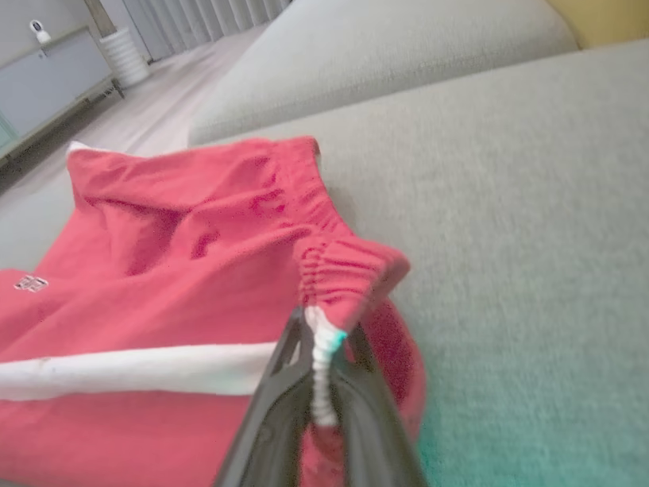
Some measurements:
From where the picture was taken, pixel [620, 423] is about 10 cm away.
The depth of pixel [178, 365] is 13 cm.
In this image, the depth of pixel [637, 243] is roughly 14 cm.
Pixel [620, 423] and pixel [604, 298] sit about 4 cm from each other.
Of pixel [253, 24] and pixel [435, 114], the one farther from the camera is pixel [253, 24].
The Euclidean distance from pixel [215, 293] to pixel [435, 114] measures 20 cm.
